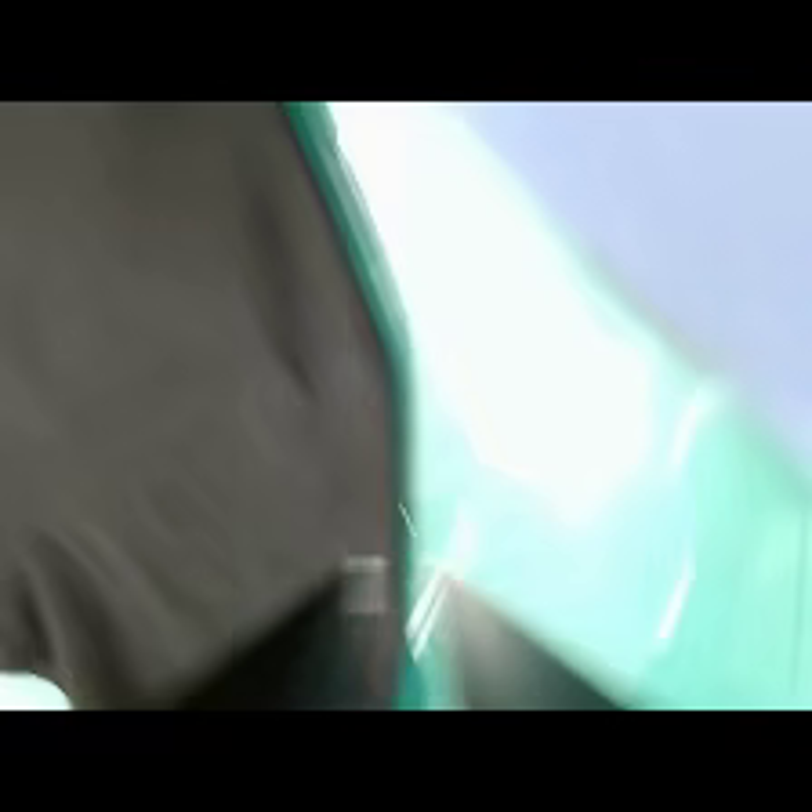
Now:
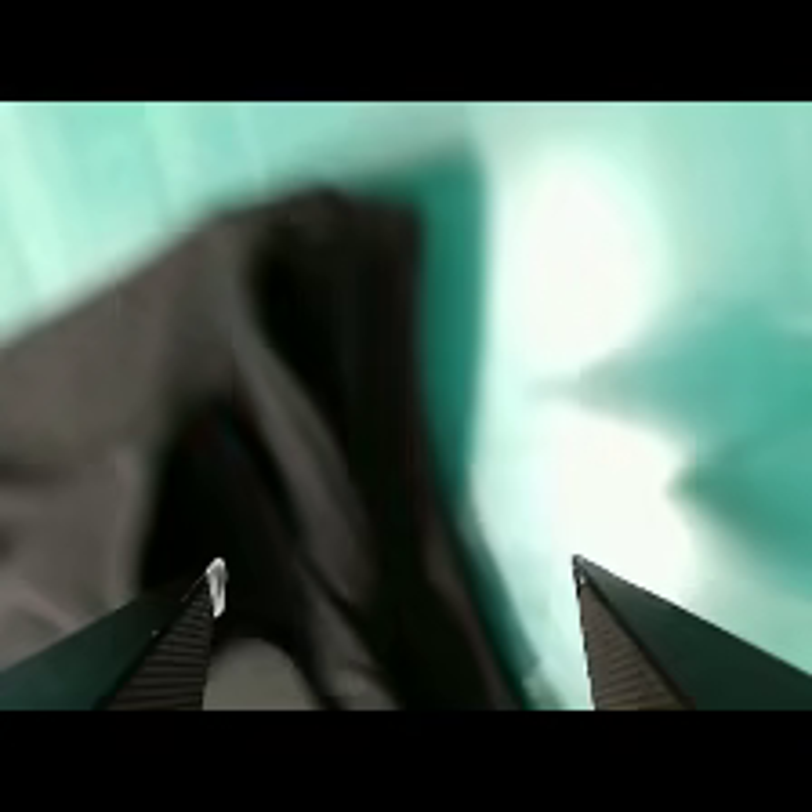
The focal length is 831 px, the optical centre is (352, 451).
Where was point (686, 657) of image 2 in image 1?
on the gripper
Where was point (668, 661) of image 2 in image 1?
on the gripper
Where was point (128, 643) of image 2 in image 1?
on the gripper
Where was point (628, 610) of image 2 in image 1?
on the gripper
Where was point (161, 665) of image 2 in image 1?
on the gripper
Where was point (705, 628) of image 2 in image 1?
on the gripper
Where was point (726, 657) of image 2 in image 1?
on the gripper
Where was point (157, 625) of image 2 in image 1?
on the gripper
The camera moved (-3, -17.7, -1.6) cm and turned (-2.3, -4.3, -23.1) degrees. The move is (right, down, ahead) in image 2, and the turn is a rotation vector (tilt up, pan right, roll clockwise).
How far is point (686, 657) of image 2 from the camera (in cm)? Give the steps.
Match in image 1: it moves with the camera, so can't triangulate
Estimated depth ~ 11.8 cm
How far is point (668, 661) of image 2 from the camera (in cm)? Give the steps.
Match in image 1: it moves with the camera, so can't triangulate
Estimated depth ~ 12.0 cm
